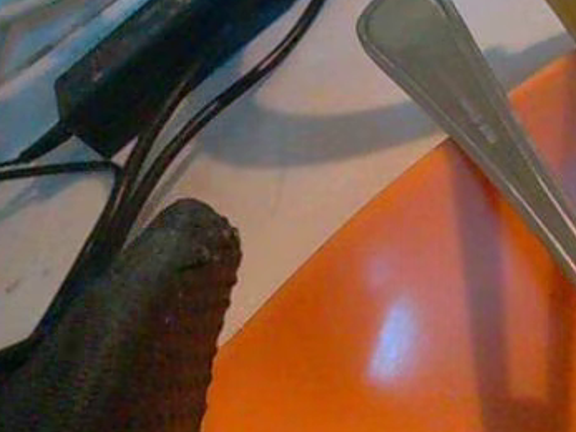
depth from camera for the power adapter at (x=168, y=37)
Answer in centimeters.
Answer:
35.6 centimeters from the camera.
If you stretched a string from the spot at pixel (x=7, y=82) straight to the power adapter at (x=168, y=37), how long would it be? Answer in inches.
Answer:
It comes to 4.5 inches.
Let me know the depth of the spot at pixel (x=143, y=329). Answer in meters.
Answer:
Estimated at 0.075 meters.
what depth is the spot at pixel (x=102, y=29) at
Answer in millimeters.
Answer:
Approximately 398 millimeters.
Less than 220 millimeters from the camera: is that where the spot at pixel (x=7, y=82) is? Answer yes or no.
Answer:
No.
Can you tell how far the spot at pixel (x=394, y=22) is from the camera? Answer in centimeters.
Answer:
It's roughly 12.5 centimeters from the lens.
